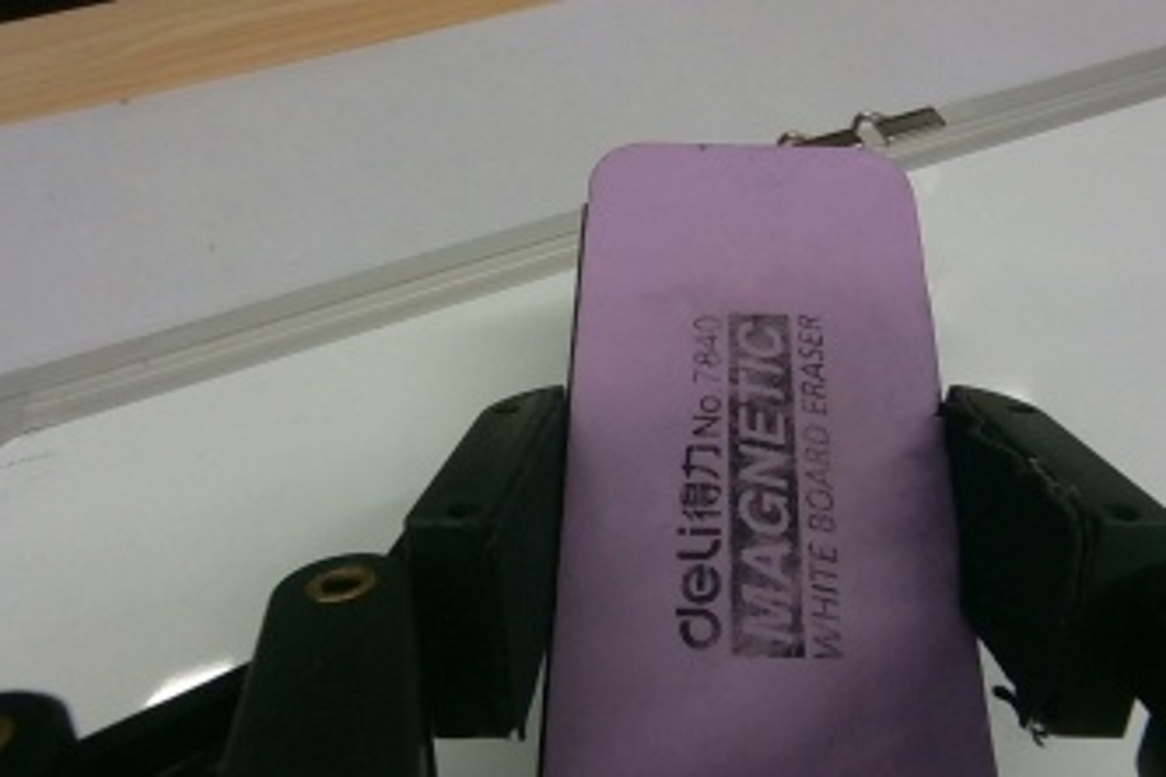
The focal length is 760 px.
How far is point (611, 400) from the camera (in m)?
0.091
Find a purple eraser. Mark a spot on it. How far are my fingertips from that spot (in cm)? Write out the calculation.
Where the fingertips would meet: pixel (747, 471), depth ≈ 11.4 cm
Purple eraser: pixel (768, 708), depth ≈ 7.7 cm
Ahead = object depth - fingertip depth = 7.7 - 11.4 = -3.7 cm
Right of the fingertips ≈ -0.1 cm
Down from the fingertips ≈ 2.2 cm
Distance = sqrt(ahead^2 + right^2 + down^2) = sqrt((-3.7)^2 + (-0.1)^2 + 2.2^2) = 4.3 cm
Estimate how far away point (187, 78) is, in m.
0.251
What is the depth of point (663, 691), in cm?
7.7
